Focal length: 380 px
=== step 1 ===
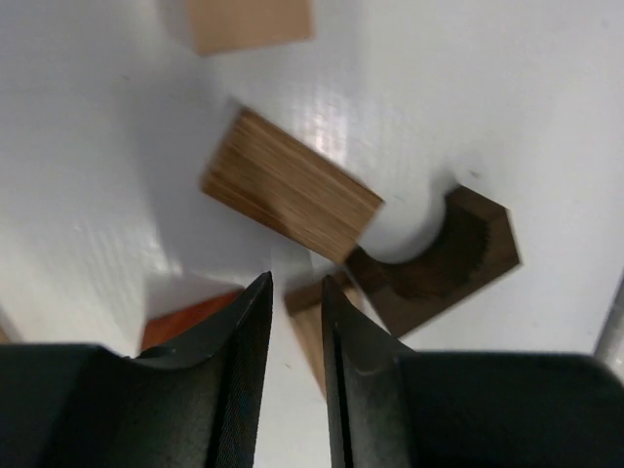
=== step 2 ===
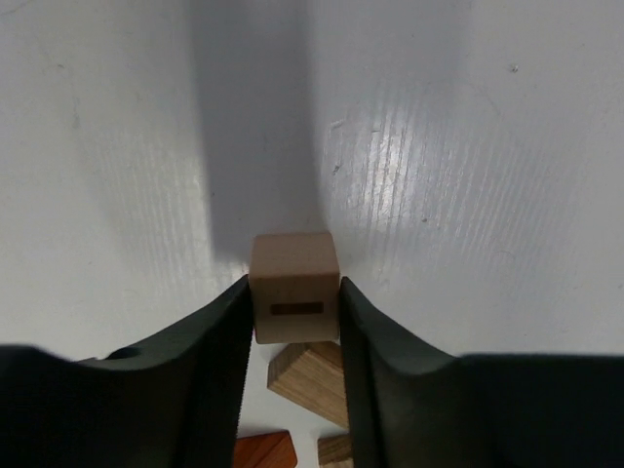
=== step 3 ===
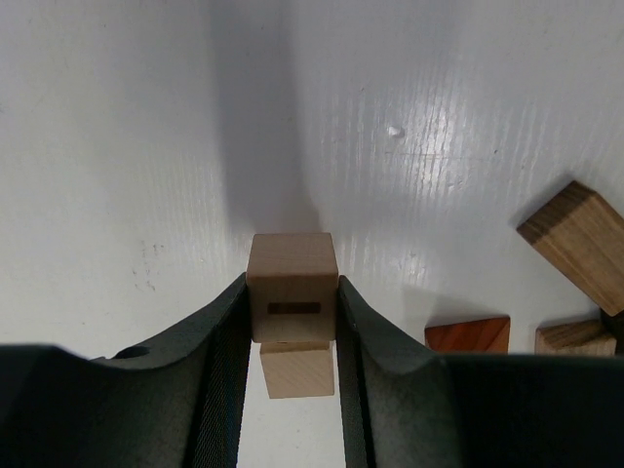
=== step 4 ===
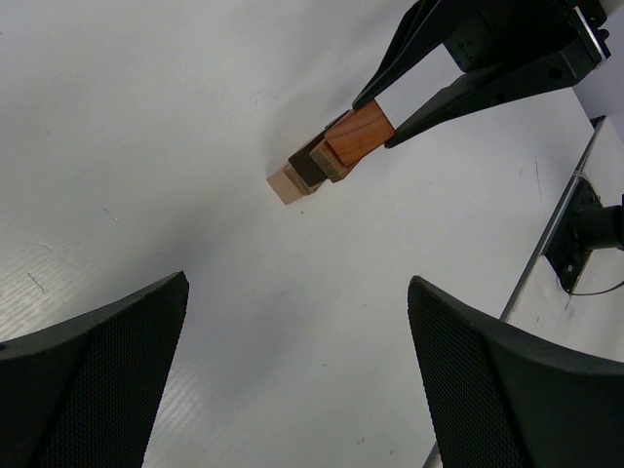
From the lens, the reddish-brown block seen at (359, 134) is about 263 millimeters away.
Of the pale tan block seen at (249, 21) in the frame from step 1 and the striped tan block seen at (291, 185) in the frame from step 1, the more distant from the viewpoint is the striped tan block.
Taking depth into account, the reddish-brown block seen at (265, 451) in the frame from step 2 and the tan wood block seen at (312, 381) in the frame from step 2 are 60 millimeters apart.
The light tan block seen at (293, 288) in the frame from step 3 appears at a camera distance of 129 millimeters.
